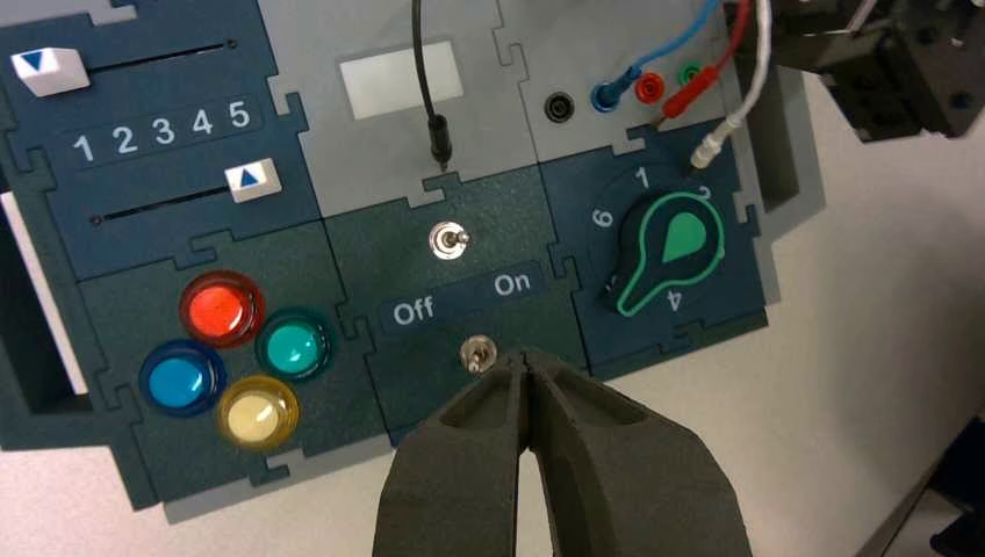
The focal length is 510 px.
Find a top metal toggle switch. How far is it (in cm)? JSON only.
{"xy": [448, 241], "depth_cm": 22.8}
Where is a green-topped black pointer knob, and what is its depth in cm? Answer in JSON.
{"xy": [676, 251], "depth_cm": 22.6}
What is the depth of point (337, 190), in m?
0.217
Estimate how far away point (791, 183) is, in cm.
25.9
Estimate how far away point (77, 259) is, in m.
0.200
